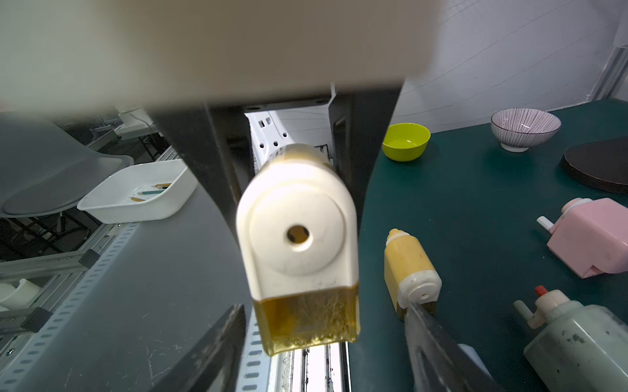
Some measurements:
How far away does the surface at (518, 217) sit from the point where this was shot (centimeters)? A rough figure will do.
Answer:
About 38 cm from the camera.
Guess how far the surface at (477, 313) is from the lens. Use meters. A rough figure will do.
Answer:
Looks like 0.28 m.
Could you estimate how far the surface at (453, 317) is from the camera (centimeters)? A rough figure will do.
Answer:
Somewhere near 28 cm.
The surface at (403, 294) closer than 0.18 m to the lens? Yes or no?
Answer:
No.
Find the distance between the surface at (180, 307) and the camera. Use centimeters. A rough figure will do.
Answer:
35 cm, roughly.
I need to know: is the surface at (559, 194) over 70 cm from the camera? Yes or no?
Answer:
No.
